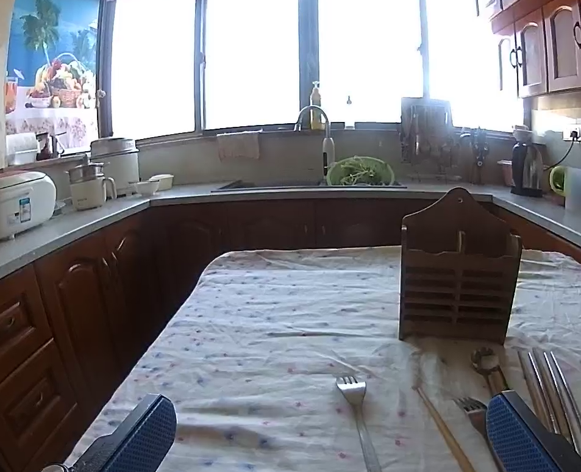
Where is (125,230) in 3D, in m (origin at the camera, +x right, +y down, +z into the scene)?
(-0.644, -0.038, 1.378)

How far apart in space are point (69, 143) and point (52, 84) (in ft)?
1.219

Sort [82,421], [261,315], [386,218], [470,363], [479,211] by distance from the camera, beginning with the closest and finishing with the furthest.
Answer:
[470,363]
[479,211]
[261,315]
[82,421]
[386,218]

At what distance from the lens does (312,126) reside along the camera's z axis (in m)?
1.919

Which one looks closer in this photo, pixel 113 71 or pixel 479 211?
pixel 479 211

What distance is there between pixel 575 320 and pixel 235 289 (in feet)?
1.849

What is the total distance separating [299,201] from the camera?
147.3 centimetres

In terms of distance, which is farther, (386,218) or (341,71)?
(341,71)

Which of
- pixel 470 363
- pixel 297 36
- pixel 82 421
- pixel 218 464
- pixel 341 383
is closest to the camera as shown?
pixel 218 464

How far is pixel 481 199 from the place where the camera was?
1.364 metres

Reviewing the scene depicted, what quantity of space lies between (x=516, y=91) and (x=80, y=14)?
8.254ft

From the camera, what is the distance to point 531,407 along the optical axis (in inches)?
11.31

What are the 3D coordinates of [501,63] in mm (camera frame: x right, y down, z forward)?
(1107, -993, 1672)

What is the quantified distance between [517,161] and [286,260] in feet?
3.886

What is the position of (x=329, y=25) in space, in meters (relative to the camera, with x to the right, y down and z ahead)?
(0.197, -1.254, 1.978)

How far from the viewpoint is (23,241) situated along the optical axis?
3.221 ft

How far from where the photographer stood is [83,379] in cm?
103.2

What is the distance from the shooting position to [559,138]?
1.579 meters

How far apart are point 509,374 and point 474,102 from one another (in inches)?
79.71

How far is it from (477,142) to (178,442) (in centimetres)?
183.8

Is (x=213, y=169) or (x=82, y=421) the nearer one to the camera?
(x=82, y=421)

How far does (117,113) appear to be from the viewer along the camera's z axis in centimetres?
223.7

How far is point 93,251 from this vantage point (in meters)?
1.165
